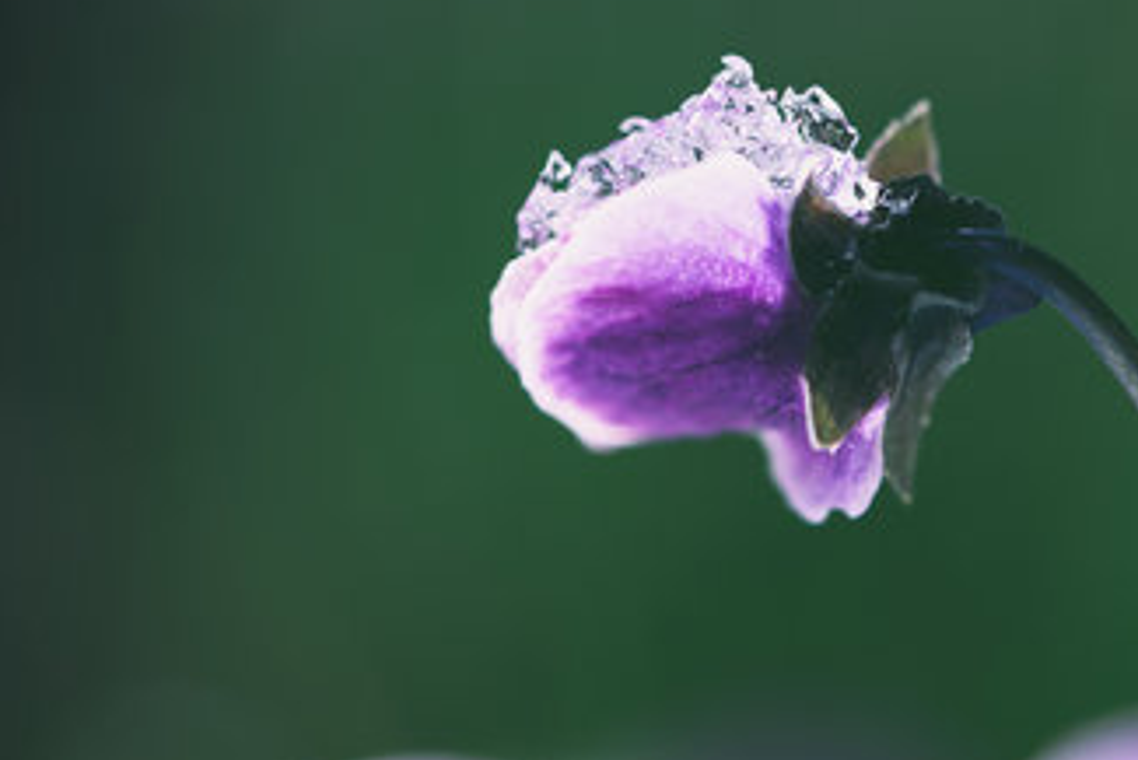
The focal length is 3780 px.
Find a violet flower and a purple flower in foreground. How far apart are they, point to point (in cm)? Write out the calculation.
Violet flower: at (831, 323), depth: about 14.2 cm
Purple flower in foreground: at (691, 285), depth: about 13.8 cm
Gap in the image plane: about 0.5 cm
Depth gap = 14.2 - 13.8 = 0.4 cm
Straight-line distance = sqrt(gap in the image plane^2 + depth gap^2) = sqrt(0.5^2 + 0.4^2) = 0.6 cm
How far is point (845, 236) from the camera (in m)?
0.144
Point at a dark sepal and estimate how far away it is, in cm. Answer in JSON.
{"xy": [922, 383], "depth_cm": 15.0}
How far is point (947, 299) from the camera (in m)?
0.146
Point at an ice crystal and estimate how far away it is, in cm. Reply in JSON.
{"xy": [702, 138], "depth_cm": 14.7}
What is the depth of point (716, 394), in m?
0.140
